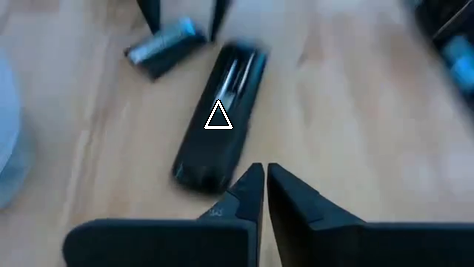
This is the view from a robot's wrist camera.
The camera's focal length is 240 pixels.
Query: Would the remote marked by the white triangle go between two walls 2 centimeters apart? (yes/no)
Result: no
